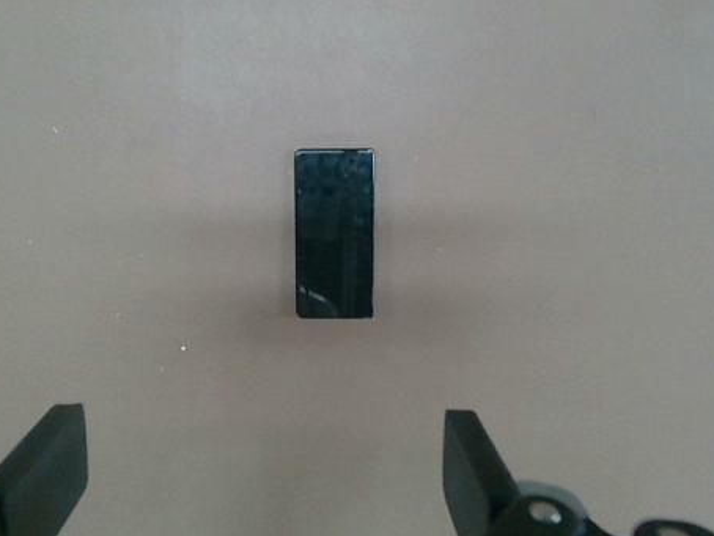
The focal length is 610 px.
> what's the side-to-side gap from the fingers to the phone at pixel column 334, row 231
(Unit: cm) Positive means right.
3.6
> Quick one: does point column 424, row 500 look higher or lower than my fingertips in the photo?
lower
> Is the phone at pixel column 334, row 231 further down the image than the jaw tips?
no
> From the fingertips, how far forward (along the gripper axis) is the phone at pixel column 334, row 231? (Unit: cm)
39.1
